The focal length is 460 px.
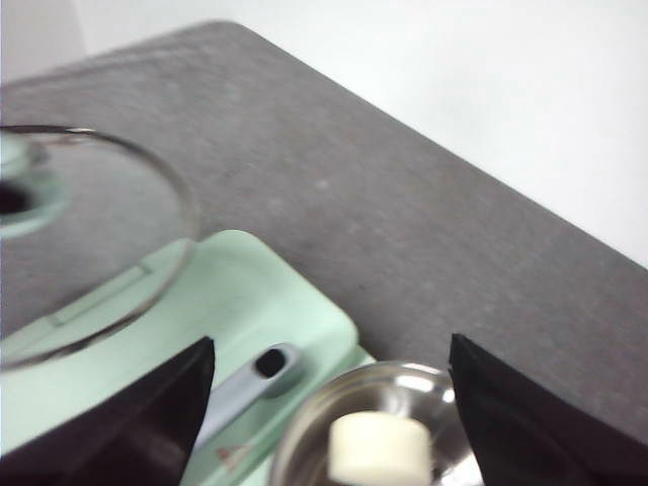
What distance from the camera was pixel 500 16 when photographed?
538mm

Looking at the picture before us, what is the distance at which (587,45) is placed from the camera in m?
0.492

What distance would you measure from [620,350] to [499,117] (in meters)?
0.313

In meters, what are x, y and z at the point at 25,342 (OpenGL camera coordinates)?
(-0.216, -0.071, -0.323)

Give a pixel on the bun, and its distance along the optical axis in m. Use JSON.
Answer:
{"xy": [377, 448], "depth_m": 0.265}

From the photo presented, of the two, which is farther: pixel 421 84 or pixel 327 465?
pixel 421 84

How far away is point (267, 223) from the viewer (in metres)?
0.541

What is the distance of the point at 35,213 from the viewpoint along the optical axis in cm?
25.5

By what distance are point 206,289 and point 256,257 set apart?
0.167 feet

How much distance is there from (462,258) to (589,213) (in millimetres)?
188

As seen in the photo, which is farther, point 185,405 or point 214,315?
point 214,315

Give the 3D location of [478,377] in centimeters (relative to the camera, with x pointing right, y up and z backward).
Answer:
(3.2, -3.0, -10.0)

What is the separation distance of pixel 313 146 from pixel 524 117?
27.9 centimetres

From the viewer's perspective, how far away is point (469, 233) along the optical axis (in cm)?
57.0

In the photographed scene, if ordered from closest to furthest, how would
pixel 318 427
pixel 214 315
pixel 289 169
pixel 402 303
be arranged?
1. pixel 318 427
2. pixel 214 315
3. pixel 402 303
4. pixel 289 169

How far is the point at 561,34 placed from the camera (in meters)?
0.503

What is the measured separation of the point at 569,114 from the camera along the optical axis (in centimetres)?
54.2

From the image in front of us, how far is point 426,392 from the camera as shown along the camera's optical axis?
286mm
